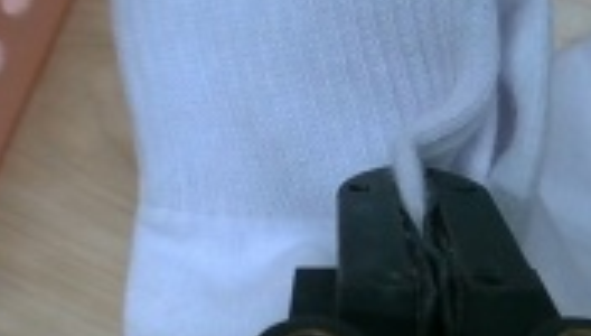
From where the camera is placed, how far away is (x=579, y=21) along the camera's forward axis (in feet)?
0.530

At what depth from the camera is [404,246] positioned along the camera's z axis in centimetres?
8.6

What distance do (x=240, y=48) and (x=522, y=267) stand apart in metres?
0.078

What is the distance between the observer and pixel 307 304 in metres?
0.087

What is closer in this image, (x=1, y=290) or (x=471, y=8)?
(x=471, y=8)

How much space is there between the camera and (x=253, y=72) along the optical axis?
0.139m

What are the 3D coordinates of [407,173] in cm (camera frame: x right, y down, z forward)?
(1.7, 0.1, 10.9)

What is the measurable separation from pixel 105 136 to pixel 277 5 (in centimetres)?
5.9

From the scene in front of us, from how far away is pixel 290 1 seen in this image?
0.447 feet

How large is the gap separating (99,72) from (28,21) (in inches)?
0.76

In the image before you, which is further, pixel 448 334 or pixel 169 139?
pixel 169 139

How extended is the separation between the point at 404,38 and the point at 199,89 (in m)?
0.042

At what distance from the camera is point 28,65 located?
0.565ft

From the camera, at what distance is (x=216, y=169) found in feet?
0.481

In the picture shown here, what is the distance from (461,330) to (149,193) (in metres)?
0.093

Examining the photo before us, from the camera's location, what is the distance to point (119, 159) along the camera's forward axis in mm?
172

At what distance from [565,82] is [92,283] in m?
0.113

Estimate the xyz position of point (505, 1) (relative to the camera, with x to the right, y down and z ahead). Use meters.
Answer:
(0.041, -0.033, 0.141)

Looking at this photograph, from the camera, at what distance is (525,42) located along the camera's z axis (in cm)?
13.8

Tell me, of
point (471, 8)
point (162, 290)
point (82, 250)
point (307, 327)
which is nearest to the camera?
point (307, 327)

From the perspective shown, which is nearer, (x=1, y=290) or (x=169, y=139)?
(x=169, y=139)

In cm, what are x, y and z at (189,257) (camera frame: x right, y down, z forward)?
(-2.1, 1.8, 14.9)

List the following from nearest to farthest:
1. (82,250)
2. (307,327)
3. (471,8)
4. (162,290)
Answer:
(307,327), (471,8), (162,290), (82,250)
